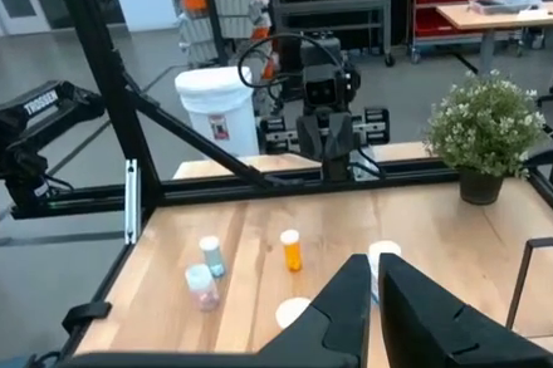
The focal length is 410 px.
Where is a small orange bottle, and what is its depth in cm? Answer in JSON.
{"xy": [289, 236], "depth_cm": 58.8}
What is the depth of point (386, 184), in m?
0.784
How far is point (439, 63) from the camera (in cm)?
422.9
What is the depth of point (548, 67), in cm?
378.3
